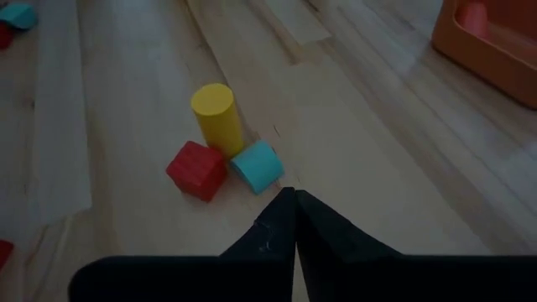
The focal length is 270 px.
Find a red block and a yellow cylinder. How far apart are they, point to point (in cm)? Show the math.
Red block: at (196, 170), depth ≈ 19.2 cm
Yellow cylinder: at (213, 101), depth ≈ 18.6 cm
Offset across the image ≈ 4.9 cm
Depth offset = 19.2 - 18.6 = 0.6 cm
Straight-line distance = √(offset across the image² + depth offset²) = √(4.9² + 0.6²) = 4.9 cm
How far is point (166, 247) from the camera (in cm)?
19.4
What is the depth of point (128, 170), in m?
0.229
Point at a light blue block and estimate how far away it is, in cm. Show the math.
Position in the image: (256, 164)
Edges: (245, 149), (272, 182)
Span in the image = √((272 - 245)² + (182 - 149)²) = 43 px
Actual span ≈ 3.3 cm
Distance = focal length × actual span / span in the image = 270 × 3.3 / 43 = 20.7 cm
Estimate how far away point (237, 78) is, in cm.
28.4
